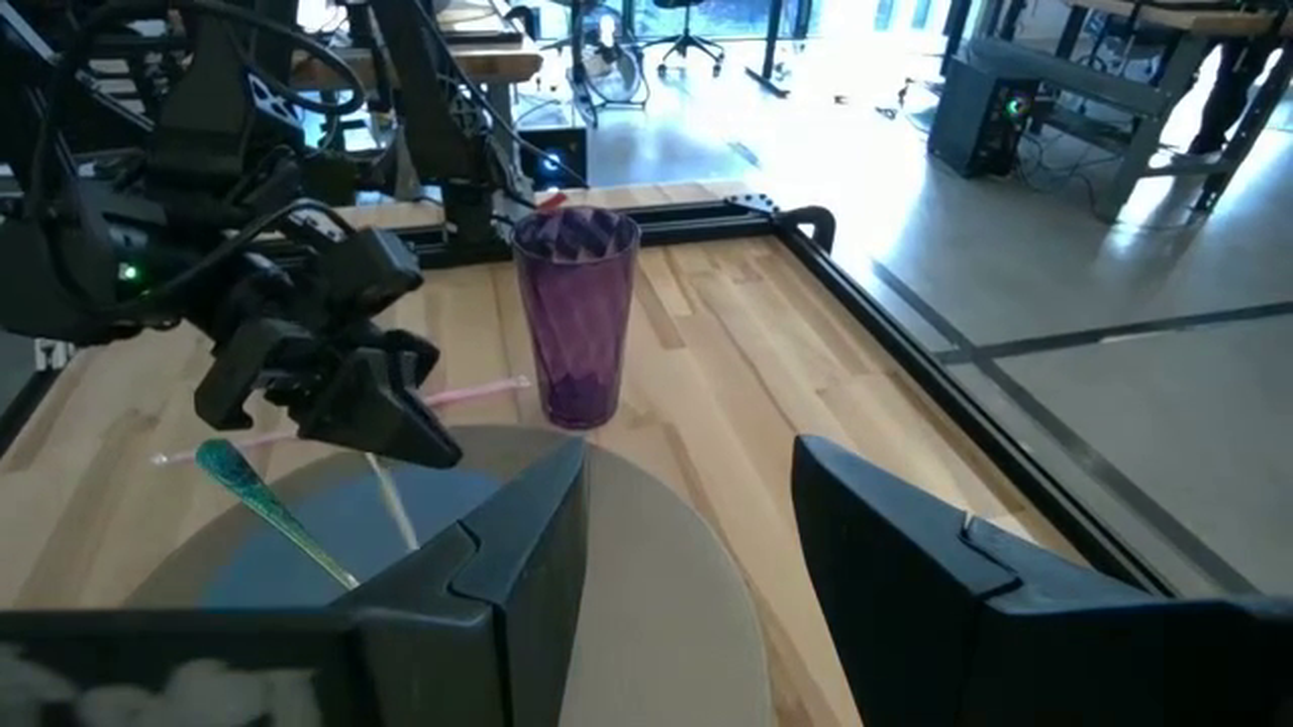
breadth of the purple ribbed cup at <576, 314>: 73mm
true length of the purple ribbed cup at <576, 314>: 170mm
the teal utensil at <273, 513> vs the purple ribbed cup at <576, 314> farther: The purple ribbed cup
